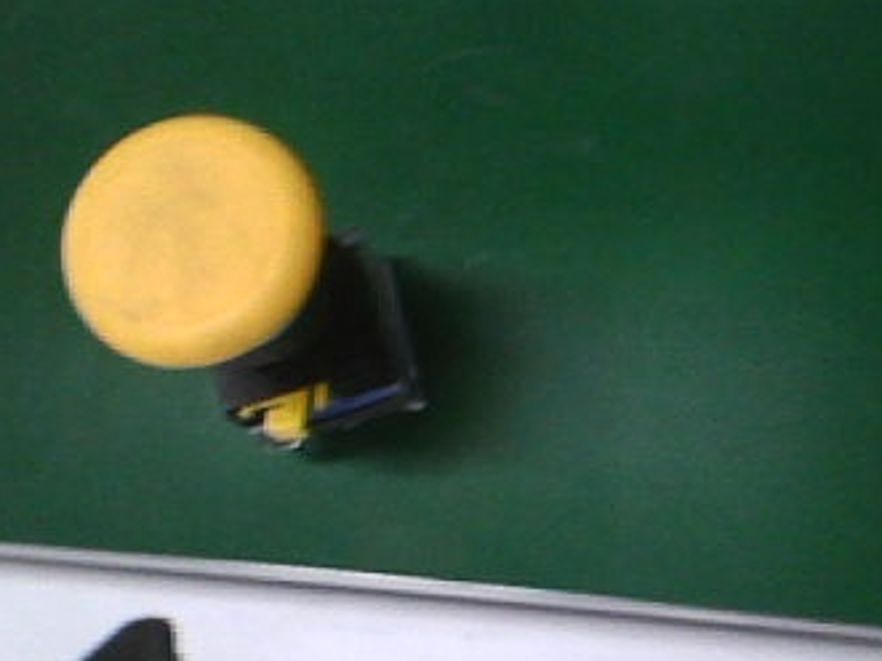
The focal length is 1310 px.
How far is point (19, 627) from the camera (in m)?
0.326
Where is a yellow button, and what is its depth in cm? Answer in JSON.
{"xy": [193, 235], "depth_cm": 18.3}
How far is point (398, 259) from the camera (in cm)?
26.0
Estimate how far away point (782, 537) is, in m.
0.236
